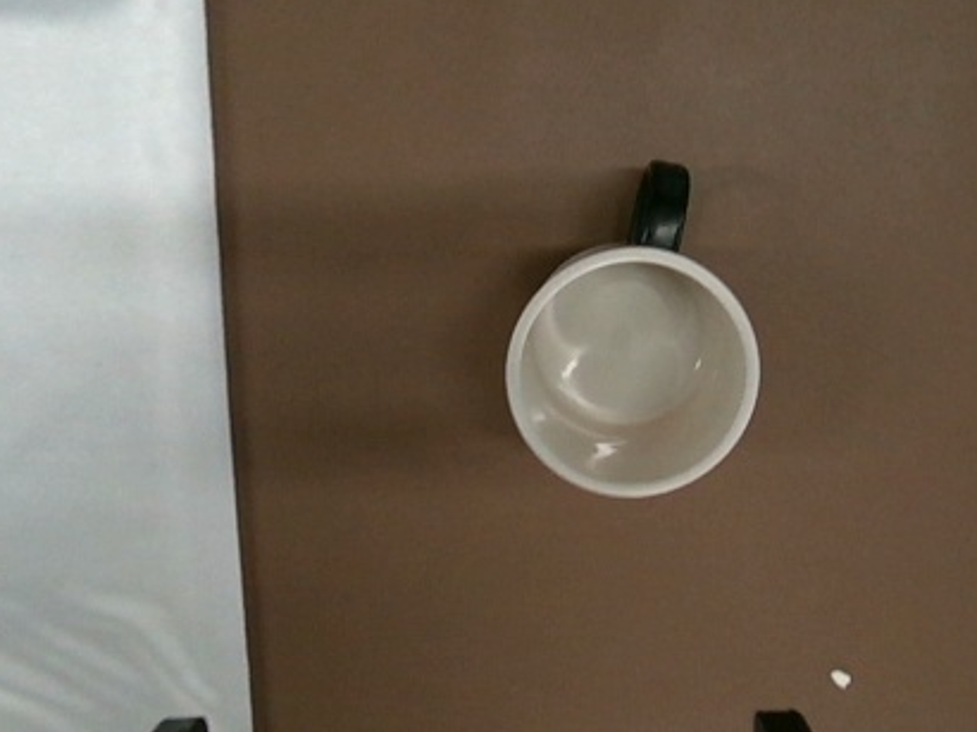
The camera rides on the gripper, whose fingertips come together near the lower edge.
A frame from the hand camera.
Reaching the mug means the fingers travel 2.1 inches right, 1.9 inches up and 10.7 inches forward.
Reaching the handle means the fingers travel 2.3 inches right, 4.2 inches up and 8.6 inches forward.
